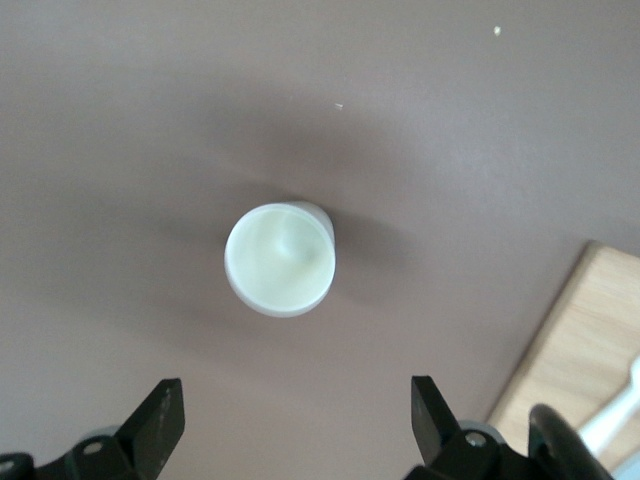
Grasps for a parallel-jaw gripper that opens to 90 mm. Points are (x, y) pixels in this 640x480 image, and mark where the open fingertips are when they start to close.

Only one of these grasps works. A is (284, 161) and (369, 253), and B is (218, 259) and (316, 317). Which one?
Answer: B

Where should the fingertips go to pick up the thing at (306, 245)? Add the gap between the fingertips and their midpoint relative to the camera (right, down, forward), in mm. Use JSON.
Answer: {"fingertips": [[251, 207], [337, 282]], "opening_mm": 90, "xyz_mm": [-22, 3, 308]}

